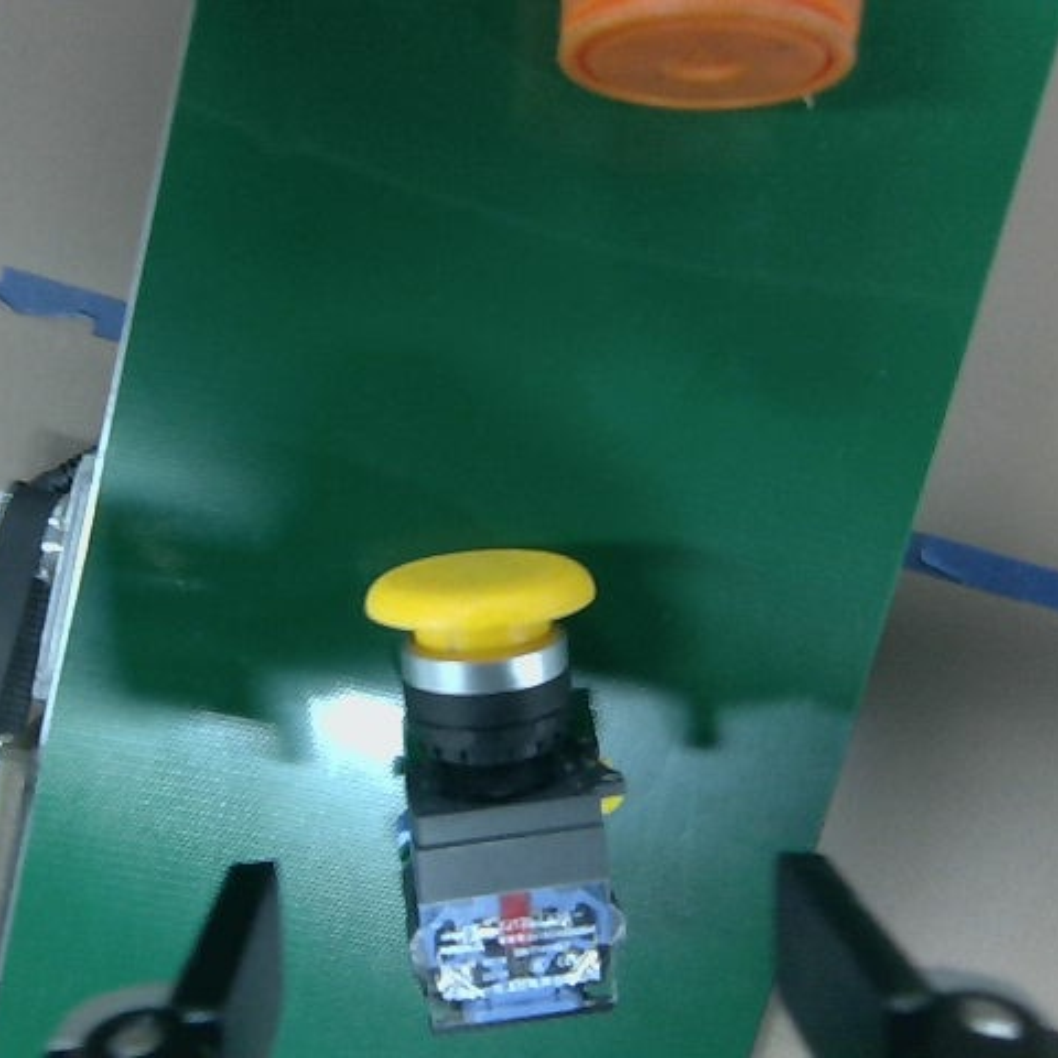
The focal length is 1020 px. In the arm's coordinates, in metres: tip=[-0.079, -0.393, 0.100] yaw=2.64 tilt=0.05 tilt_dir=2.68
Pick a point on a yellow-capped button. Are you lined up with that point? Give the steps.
Yellow-capped button: at (468, 605)
Going straight down, the gripper lands at: (521, 899)
Error right in the image: about -0.007 m
Error up in the image: about 0.045 m
Image right, in the arm's axes = (cos(yaw), sin(yaw)) = (cos(2.64), sin(2.64)) = (-0.877, 0.481)
Image up, in the arm's axes = (-sin(yaw), cos(yaw)) = (-0.481, -0.877)
Move = error right * image right + error up * image up = -0.007 * (-0.877, 0.481) + 0.045 * (-0.481, -0.877) = (-0.016, -0.043) m
New position = tip + move = (-0.079, -0.393) + (-0.016, -0.043) = (-0.095, -0.436) m
Distance to move = sqrt((-0.016)^2 + (-0.043)^2) = 0.046 m
Lined up (within 0.02 m)? 0.046 >= 0.02, so no
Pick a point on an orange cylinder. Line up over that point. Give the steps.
Orange cylinder: at (653, 54)
Going straight down, the gripper lands at: (521, 899)
Error right in the image: about 0.023 m
Error up in the image: about 0.130 m
Image right, in the arm's axes = (cos(yaw), sin(yaw)) = (cos(2.64), sin(2.64)) = (-0.877, 0.481)
Image up, in the arm's axes = (-sin(yaw), cos(yaw)) = (-0.481, -0.877)
Move = error right * image right + error up * image up = 0.023 * (-0.877, 0.481) + 0.130 * (-0.481, -0.877) = (-0.083, -0.103) m
New position = tip + move = (-0.079, -0.393) + (-0.083, -0.103) = (-0.162, -0.496) m
Distance to move = sqrt((-0.083)^2 + (-0.103)^2) = 0.132 m
Already lined up (within 0.02 m)? 0.132 >= 0.02, so no
